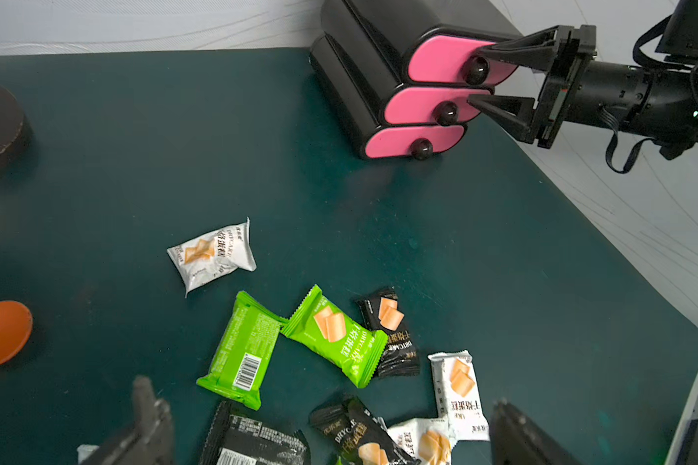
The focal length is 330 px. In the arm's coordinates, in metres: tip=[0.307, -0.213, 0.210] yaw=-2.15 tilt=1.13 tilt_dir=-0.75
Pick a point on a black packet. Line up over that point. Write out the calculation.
Black packet: at (254, 459)
Going straight down, the gripper lands at: (250, 464)
Gap right in the image ≈ 0.003 m
Gap up in the image ≈ 0.003 m
Image right, in the arm's axes = (cos(yaw), sin(yaw)) = (cos(-2.15), sin(-2.15)) = (-0.547, -0.837)
Image up, in the arm's axes = (-sin(yaw), cos(yaw)) = (0.837, -0.547)
Move = gap right × image right + gap up × image up = 0.003 × (-0.547, -0.837) + 0.003 × (0.837, -0.547) = (0.001, -0.004) m
Goal = tip + move = (0.307, -0.213) + (0.001, -0.004) = (0.308, -0.217) m
Length of the move = √(0.001² + (-0.004)²) = 0.004 m
Lined up before moving (within 0.02 m)? 0.004 < 0.02, so yes
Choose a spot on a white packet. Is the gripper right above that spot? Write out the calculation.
White packet: at (211, 255)
Going straight down, the gripper lands at: (250, 464)
Gap right in the image ≈ -0.055 m
Gap up in the image ≈ 0.148 m
Image right, in the arm's axes = (cos(yaw), sin(yaw)) = (cos(-2.15), sin(-2.15)) = (-0.547, -0.837)
Image up, in the arm's axes = (-sin(yaw), cos(yaw)) = (0.837, -0.547)
Move = gap right × image right + gap up × image up = -0.055 × (-0.547, -0.837) + 0.148 × (0.837, -0.547) = (0.154, -0.035) m
Goal = tip + move = (0.307, -0.213) + (0.154, -0.035) = (0.461, -0.248) m
Length of the move = √(0.154² + (-0.035)²) = 0.158 m
Lined up (within 0.02 m)? 0.158 ≥ 0.02, so no
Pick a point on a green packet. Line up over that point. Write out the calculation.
Green packet: at (241, 358)
Going straight down, the gripper lands at: (250, 464)
Gap right in the image ≈ -0.016 m
Gap up in the image ≈ 0.068 m
Image right, in the arm's axes = (cos(yaw), sin(yaw)) = (cos(-2.15), sin(-2.15)) = (-0.547, -0.837)
Image up, in the arm's axes = (-sin(yaw), cos(yaw)) = (0.837, -0.547)
Move = gap right × image right + gap up × image up = -0.016 × (-0.547, -0.837) + 0.068 × (0.837, -0.547) = (0.066, -0.024) m
Goal = tip + move = (0.307, -0.213) + (0.066, -0.024) = (0.373, -0.237) m
Length of the move = √(0.066² + (-0.024)²) = 0.070 m
Lined up before moving (within 0.02 m)? 0.070 ≥ 0.02, so no
